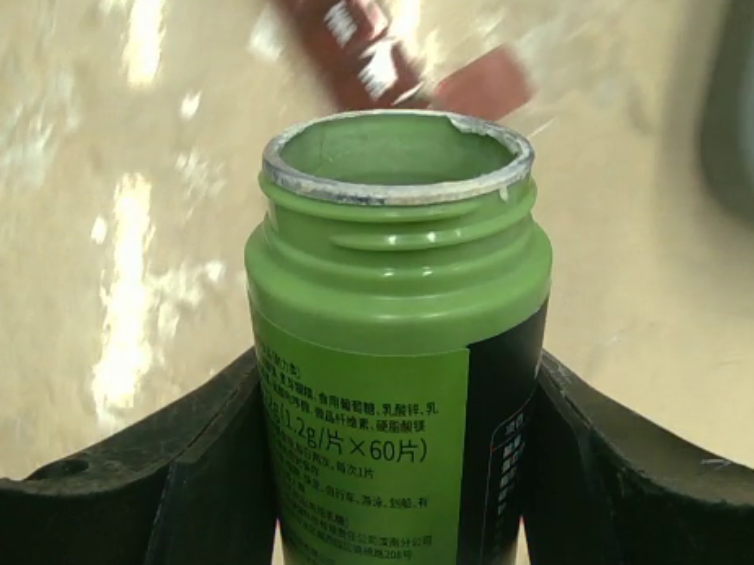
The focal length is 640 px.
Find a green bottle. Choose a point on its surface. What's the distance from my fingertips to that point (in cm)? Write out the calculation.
Where the fingertips would meet: at (401, 350), depth: about 14.9 cm
Green bottle: at (399, 259), depth: about 8.2 cm
Forward = object depth - fingertip depth = 8.2 - 14.9 = -6.7 cm
Right of the fingertips: about 0.0 cm
Down from the fingertips: about -2.0 cm
Total distance = sqrt(forward^2 + right^2 + down^2) = sqrt((-6.7)^2 + 0.0^2 + (-2.0)^2) = 7.0 cm
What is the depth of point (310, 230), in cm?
8.3
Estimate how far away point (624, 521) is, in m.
0.074
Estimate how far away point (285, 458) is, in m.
0.104
